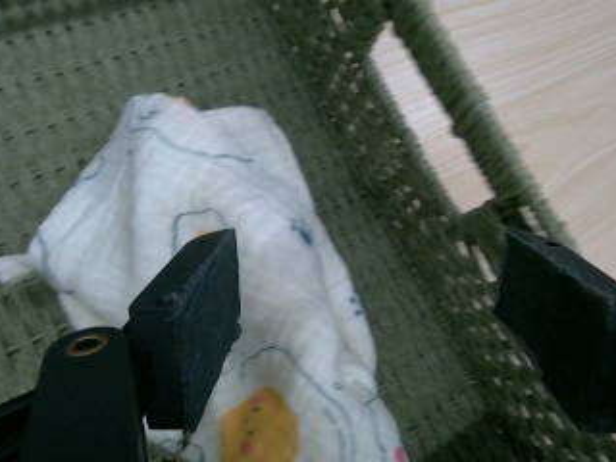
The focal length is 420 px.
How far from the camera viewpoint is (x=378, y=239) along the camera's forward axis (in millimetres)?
236

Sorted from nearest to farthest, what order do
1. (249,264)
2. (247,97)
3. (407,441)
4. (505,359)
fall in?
(249,264)
(505,359)
(407,441)
(247,97)

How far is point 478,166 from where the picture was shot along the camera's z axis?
141 mm

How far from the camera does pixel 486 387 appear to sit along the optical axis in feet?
0.702

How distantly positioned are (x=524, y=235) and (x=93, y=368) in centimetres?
8.9

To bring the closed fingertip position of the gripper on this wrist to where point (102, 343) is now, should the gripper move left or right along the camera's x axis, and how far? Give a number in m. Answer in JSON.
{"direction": "left", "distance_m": 0.049}

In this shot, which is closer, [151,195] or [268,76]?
[151,195]

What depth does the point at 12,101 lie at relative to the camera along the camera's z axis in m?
0.221

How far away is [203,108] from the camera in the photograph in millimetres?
238

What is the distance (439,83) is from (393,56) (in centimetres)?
15.3

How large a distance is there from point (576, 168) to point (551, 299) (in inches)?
9.92

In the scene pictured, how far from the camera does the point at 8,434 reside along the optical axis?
0.208 ft

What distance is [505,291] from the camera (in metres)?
0.098

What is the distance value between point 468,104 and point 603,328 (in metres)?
0.090

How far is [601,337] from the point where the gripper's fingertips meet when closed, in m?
0.057

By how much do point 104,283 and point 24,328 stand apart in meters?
0.057

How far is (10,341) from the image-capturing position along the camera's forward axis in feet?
0.636

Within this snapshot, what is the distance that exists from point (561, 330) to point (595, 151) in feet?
0.904

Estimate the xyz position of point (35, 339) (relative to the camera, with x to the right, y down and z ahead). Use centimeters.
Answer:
(-12.3, 4.9, 19.6)

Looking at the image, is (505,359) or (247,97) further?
(247,97)

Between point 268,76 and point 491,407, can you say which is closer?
point 491,407

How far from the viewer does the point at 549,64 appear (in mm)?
300

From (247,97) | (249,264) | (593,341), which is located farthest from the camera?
(247,97)

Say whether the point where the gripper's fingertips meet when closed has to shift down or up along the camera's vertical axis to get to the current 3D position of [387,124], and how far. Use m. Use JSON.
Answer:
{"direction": "up", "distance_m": 0.058}

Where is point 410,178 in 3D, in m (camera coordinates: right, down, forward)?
(0.049, -0.025, 0.195)

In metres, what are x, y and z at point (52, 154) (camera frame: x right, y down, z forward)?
(-0.128, -0.038, 0.218)

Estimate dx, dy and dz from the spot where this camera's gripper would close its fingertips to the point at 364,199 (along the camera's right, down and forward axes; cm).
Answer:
(1.7, -2.6, 12.8)
